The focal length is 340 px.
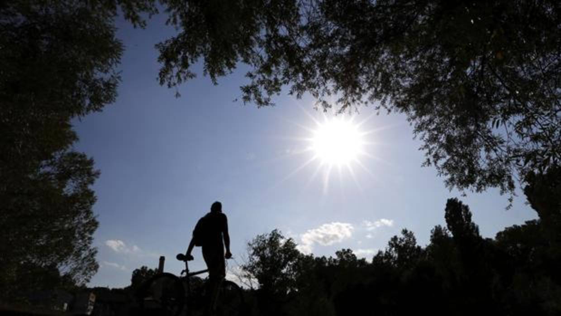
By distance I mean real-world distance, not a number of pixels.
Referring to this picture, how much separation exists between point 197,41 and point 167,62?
1.09 m

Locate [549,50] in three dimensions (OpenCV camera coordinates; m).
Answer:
(5.96, -2.37, 7.52)

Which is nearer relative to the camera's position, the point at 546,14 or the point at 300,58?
the point at 546,14

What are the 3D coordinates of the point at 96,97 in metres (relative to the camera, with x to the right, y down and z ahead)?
(-7.18, -2.38, 13.24)

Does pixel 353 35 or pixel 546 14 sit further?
pixel 353 35

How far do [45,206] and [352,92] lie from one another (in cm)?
1736

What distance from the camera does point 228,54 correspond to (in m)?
9.01

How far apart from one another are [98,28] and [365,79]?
1004 centimetres

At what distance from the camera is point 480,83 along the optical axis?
9.81 meters

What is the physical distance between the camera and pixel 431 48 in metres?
10.5

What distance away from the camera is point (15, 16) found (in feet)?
34.5

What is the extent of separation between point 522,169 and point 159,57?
10104mm

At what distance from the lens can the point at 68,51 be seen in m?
12.0

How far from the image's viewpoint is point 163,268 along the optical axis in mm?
20797

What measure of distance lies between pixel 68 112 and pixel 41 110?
91 centimetres

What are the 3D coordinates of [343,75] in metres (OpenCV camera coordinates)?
(1.97, -2.57, 10.57)

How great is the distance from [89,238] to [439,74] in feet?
73.4

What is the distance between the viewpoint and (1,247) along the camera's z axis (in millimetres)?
16500

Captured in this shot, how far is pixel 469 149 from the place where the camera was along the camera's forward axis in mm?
11250

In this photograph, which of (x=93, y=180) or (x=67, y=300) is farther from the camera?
(x=67, y=300)

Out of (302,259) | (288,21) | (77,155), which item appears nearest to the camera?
(288,21)

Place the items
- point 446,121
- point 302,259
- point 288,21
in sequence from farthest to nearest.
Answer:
point 302,259, point 446,121, point 288,21

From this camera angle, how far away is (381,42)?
927 centimetres
